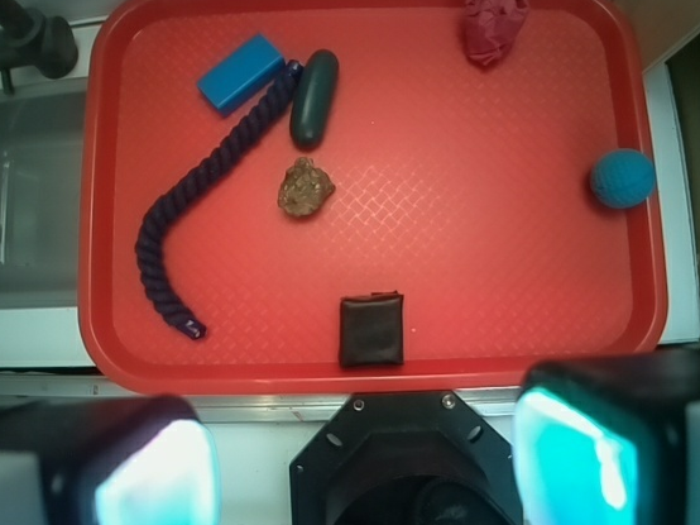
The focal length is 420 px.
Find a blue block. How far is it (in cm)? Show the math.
Pixel: (253, 66)
Edges: (210, 100), (274, 48)
Span in pixels = sqrt((274 - 210)^2 + (100 - 48)^2) = 82 px
True span: about 6.0 cm
Depth = focal length * true span / span in pixels = 420 * 6.0 / 82 = 30.7 cm
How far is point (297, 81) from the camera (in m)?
0.296
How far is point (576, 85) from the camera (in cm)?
31.2
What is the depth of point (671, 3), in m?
0.261
